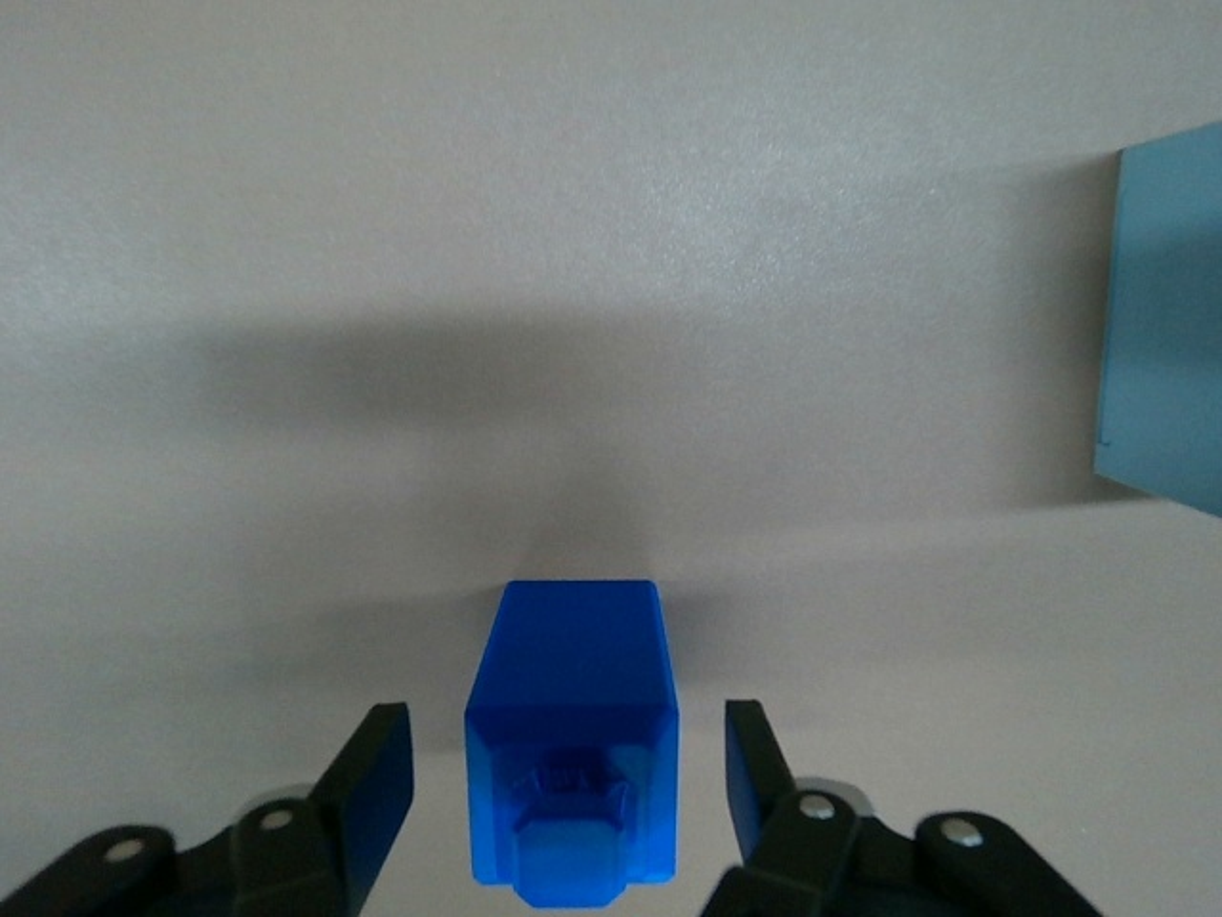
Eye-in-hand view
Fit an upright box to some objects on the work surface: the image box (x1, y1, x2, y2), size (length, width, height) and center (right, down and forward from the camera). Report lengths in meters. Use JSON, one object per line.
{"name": "blue plastic block", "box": [466, 581, 678, 907], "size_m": [0.043, 0.041, 0.083], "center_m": [-0.008, 0.062, 0.178]}

